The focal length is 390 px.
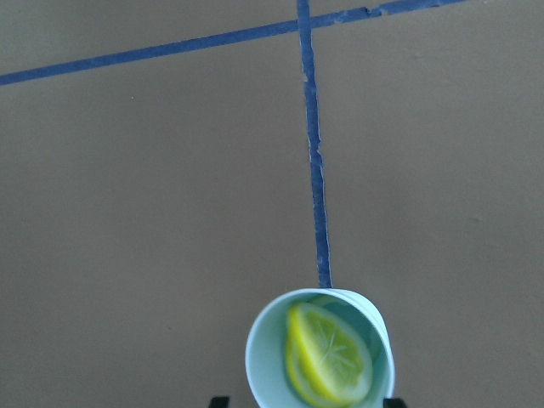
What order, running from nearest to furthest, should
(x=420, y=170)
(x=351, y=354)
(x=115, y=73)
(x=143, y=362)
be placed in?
1. (x=351, y=354)
2. (x=420, y=170)
3. (x=143, y=362)
4. (x=115, y=73)

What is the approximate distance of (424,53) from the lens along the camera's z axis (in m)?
0.289

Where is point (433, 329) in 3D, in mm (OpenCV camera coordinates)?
(110, 87, 271)

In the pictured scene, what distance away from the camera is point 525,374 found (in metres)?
0.256

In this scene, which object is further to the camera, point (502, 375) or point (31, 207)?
point (31, 207)

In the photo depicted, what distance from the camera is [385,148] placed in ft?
0.946

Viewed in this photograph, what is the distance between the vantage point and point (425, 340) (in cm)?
27.1

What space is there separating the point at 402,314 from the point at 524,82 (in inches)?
7.22

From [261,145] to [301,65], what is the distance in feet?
0.231

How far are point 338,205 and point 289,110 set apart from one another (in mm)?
84

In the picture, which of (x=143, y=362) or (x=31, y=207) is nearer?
(x=143, y=362)

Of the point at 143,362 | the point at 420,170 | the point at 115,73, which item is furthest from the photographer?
the point at 115,73

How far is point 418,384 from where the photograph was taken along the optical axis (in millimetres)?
269

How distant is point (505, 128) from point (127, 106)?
294 millimetres

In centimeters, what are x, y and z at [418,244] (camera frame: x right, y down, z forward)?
(10.3, 2.9, 27.8)

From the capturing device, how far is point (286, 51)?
0.311 m

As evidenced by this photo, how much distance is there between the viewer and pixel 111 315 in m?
0.321

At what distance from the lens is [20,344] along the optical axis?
13.21 inches

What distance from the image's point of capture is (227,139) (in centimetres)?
31.4

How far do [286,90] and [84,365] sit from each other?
0.277 meters

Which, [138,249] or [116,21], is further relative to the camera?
[116,21]

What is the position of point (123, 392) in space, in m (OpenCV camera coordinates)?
(-0.119, 0.151, 0.313)

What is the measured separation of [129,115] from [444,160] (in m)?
0.254
